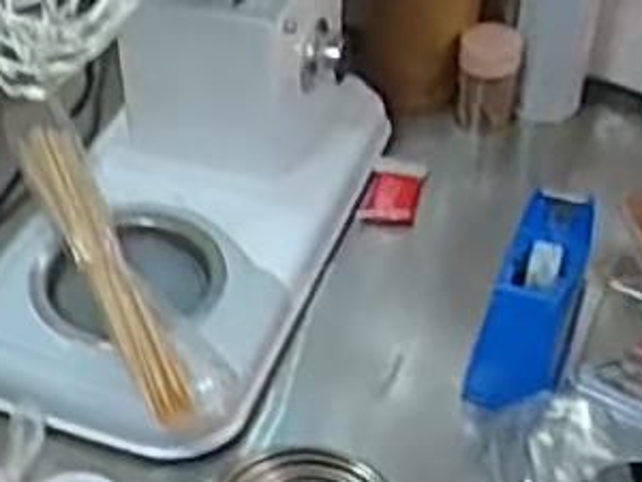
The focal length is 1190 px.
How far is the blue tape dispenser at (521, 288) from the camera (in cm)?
82.0
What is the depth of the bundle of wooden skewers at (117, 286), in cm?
84.9
